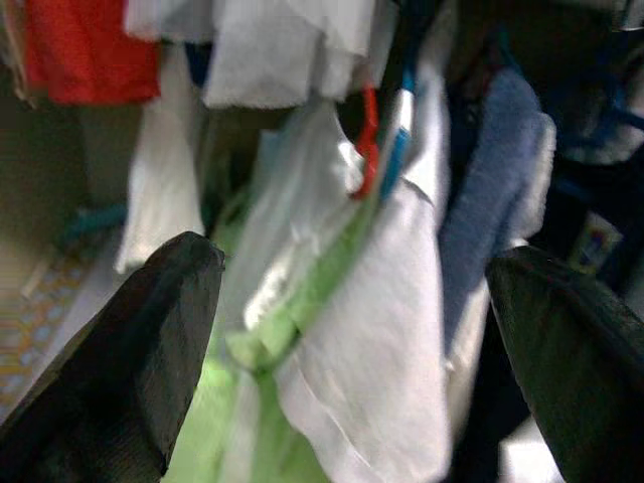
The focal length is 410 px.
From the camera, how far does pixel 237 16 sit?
0.644 ft

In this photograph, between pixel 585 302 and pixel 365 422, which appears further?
pixel 365 422

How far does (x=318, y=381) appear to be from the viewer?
24.3 cm

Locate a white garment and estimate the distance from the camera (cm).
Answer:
(381, 361), 22.8 cm

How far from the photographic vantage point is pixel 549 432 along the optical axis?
77mm

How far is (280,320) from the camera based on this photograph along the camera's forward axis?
0.973ft

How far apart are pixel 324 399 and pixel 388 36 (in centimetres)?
23.7

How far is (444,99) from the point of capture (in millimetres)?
288

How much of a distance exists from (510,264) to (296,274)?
22.0 cm

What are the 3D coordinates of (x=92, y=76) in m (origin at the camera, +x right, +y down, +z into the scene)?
(-0.133, -0.093, 0.235)

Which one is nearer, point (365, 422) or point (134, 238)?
point (365, 422)

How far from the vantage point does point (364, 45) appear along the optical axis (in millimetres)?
244

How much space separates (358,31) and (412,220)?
0.387 ft

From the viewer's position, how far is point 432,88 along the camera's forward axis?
0.286 meters

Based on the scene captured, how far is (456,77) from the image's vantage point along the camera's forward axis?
1.001 feet

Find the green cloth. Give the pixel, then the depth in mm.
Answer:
(293, 312), 290 mm

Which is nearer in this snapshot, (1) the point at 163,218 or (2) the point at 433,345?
(2) the point at 433,345

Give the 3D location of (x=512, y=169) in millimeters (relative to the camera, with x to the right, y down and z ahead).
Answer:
(113, -40, 241)

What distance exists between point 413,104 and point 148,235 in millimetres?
266
